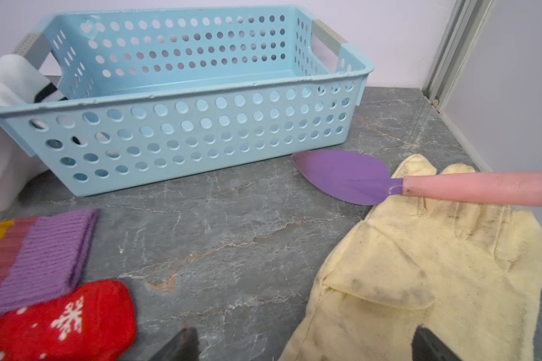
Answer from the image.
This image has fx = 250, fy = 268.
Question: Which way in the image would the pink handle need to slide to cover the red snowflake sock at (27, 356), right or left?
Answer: Left.

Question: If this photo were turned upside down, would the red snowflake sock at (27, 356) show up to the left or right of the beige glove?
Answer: Right.

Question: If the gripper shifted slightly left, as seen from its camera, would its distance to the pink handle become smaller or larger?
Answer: Larger.

